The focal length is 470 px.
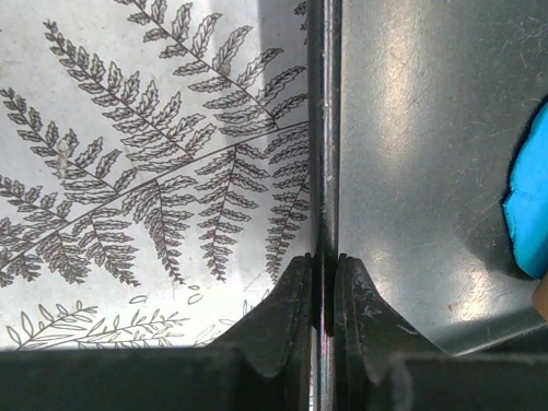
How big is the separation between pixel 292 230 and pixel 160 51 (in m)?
0.066

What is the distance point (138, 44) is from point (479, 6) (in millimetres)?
97

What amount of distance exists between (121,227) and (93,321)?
0.107ft

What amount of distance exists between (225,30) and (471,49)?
7.6 centimetres

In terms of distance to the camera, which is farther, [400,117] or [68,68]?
[400,117]

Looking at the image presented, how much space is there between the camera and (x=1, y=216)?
126 millimetres

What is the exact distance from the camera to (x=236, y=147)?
5.26 inches

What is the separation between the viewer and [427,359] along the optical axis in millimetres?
32

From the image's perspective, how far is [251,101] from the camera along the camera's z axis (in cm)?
12.9

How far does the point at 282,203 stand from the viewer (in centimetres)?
14.6

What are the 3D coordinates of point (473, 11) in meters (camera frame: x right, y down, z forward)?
(0.059, -0.058, 0.133)

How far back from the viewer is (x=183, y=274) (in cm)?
14.9

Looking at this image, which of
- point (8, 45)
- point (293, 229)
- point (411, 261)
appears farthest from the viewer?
point (411, 261)

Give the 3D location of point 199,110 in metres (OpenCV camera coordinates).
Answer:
(-0.019, -0.025, 0.126)

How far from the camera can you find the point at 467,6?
5.19 inches

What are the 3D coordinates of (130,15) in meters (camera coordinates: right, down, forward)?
(-0.032, -0.043, 0.112)

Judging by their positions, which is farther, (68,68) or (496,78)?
(496,78)

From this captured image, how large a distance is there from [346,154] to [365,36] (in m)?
0.035

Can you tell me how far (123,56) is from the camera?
0.116 m

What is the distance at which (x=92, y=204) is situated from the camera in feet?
0.428

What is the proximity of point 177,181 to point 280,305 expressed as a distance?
52mm

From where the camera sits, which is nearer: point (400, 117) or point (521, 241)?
point (400, 117)

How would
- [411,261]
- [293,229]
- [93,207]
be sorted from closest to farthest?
1. [93,207]
2. [293,229]
3. [411,261]
